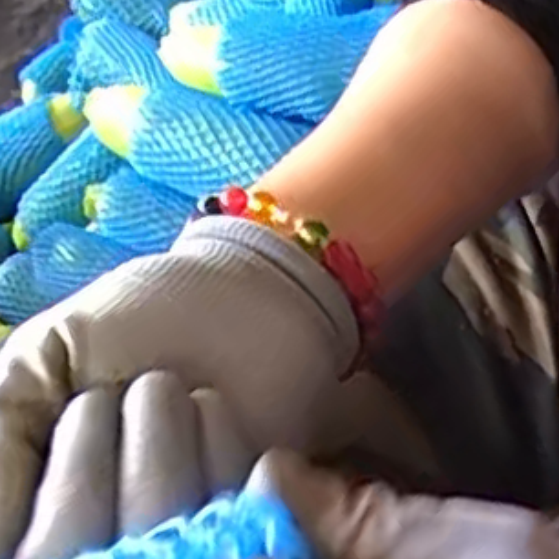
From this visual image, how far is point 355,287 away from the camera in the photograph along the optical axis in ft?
1.063

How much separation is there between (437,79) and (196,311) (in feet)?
0.469

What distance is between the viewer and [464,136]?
1.222 feet

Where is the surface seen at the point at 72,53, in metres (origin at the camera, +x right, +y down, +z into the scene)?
(-0.189, -0.205, 0.999)

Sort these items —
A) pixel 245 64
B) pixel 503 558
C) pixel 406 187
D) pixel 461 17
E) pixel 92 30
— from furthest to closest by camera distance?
1. pixel 92 30
2. pixel 245 64
3. pixel 461 17
4. pixel 406 187
5. pixel 503 558

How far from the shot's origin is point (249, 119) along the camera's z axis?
756 millimetres

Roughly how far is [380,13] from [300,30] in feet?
0.193

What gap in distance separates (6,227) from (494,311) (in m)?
0.660

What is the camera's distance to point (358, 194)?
346 mm

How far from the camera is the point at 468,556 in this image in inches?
8.95

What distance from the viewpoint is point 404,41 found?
1.314ft

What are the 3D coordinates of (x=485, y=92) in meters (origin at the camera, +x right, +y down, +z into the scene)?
(0.075, -0.067, 0.381)

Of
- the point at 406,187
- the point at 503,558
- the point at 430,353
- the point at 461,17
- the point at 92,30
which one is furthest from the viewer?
the point at 92,30

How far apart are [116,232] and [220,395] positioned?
0.540 m

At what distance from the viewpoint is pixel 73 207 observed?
2.934ft

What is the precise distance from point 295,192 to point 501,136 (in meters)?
0.091

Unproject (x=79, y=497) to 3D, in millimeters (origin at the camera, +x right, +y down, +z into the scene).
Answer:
(-49, 54, 254)

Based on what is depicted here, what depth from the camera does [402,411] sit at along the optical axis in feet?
1.495

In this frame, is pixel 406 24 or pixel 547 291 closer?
pixel 406 24

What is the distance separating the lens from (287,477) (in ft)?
0.770

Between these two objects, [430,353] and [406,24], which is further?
[430,353]

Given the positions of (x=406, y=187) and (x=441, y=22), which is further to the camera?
(x=441, y=22)

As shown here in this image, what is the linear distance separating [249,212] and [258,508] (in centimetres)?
12.3
